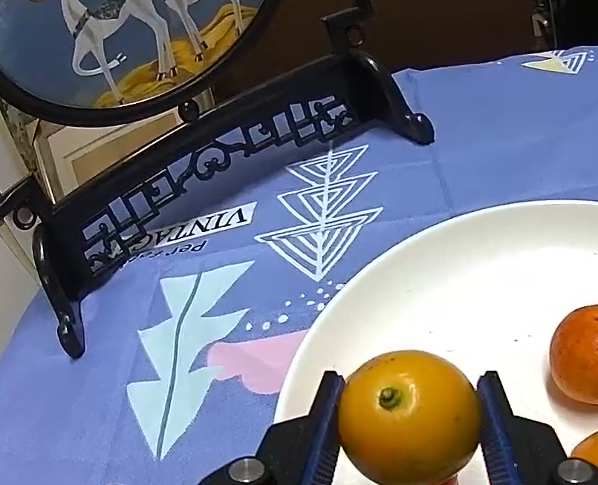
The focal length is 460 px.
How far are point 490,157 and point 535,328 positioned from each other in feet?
0.644

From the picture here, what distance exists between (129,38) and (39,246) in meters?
0.187

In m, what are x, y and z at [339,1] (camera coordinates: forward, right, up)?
(1.003, 0.068, 0.585)

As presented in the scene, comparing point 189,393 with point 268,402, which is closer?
point 268,402

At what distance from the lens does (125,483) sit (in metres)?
0.231

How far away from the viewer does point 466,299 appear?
234mm

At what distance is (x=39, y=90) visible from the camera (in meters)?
0.326

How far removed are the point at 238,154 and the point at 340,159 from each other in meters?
0.099

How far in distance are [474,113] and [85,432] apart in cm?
44.5

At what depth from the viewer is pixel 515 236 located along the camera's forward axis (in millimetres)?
238

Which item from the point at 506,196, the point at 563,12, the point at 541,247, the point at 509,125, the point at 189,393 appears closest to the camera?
the point at 541,247

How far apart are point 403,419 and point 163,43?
0.366 metres

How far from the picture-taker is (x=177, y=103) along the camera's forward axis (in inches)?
14.91

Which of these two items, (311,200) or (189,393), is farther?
(311,200)

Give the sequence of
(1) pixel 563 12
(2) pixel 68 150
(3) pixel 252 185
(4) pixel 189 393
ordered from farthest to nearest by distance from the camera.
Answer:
(2) pixel 68 150 → (1) pixel 563 12 → (3) pixel 252 185 → (4) pixel 189 393

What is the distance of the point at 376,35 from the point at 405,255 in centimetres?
94.5

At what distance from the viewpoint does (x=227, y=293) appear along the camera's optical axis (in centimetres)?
33.0

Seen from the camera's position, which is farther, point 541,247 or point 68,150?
point 68,150

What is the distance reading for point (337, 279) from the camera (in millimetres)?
301

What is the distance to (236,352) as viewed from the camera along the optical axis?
280 mm

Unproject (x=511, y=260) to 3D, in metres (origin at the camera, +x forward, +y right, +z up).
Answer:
(0.236, 0.118, -0.009)

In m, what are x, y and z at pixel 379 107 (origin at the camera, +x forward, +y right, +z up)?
(0.444, 0.077, 0.137)

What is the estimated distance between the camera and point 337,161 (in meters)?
0.439
